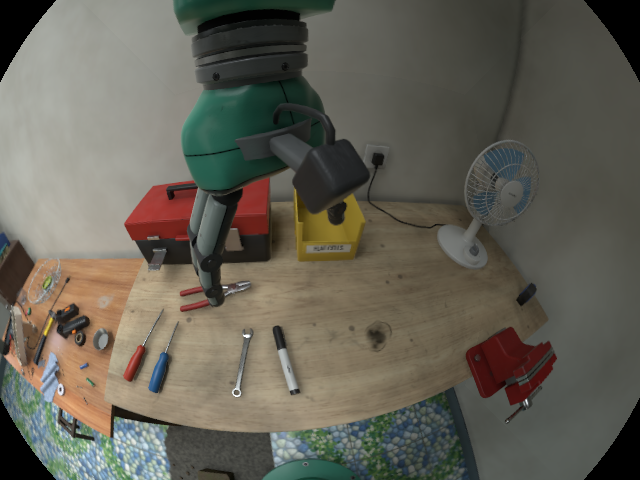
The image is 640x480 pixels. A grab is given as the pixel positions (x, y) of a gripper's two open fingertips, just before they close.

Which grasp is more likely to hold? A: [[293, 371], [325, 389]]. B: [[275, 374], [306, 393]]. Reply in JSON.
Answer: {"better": "B", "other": "finger_hits_object"}

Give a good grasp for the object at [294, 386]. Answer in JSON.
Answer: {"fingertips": [[274, 362], [295, 358]]}

